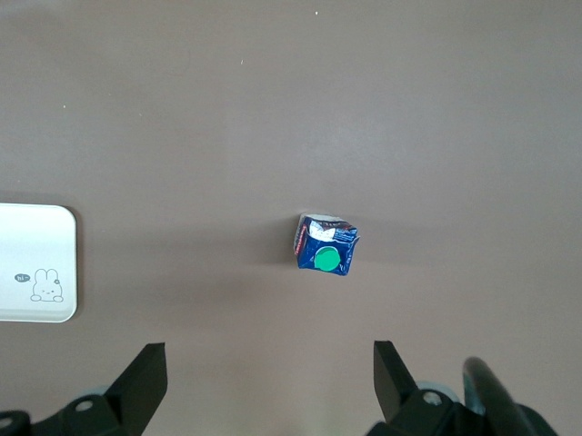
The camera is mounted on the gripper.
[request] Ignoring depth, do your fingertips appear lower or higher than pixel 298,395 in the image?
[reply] In the image, the fingertips appear higher than pixel 298,395.
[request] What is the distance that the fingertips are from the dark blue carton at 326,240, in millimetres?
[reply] About 289 millimetres straight-line.
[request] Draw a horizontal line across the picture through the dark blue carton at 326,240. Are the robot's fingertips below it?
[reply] Yes.
